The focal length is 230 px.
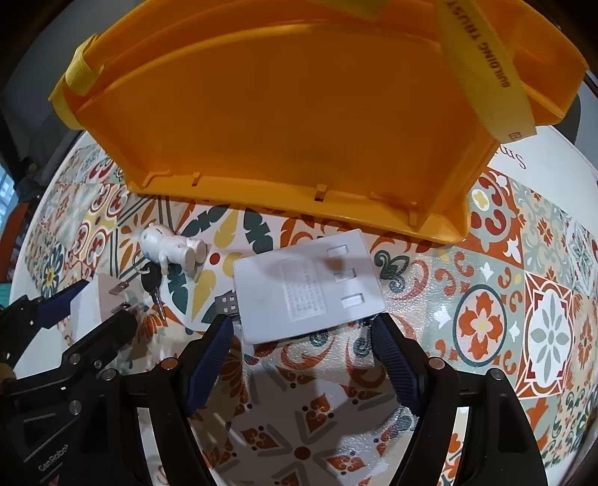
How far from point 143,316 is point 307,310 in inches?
4.87

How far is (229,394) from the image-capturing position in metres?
0.115

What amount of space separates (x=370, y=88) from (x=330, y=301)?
95 millimetres

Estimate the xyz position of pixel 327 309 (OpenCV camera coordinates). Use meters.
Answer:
(0.012, 0.025, 0.111)

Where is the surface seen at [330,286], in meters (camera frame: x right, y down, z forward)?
(0.014, 0.014, 0.115)

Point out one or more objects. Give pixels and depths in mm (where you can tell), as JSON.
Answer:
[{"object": "flat white plastic box", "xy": [307, 284], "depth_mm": 117}, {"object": "black USB plug", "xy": [227, 304], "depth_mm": 118}, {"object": "colourful tile-pattern mat", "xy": [523, 318]}, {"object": "key", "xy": [153, 284], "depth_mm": 142}]

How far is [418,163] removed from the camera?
0.090 metres

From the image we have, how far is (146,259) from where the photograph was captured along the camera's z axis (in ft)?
0.506

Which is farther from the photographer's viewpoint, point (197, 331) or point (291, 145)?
point (197, 331)

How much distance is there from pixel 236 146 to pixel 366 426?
174 millimetres

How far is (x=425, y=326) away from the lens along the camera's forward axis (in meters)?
0.117

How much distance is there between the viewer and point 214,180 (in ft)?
0.497

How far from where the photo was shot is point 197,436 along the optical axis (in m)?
0.104

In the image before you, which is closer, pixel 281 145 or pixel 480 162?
pixel 480 162

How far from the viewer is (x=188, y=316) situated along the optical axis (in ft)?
0.442

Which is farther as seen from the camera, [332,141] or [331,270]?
[331,270]

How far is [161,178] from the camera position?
16.2 centimetres

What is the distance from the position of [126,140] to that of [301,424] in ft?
0.725
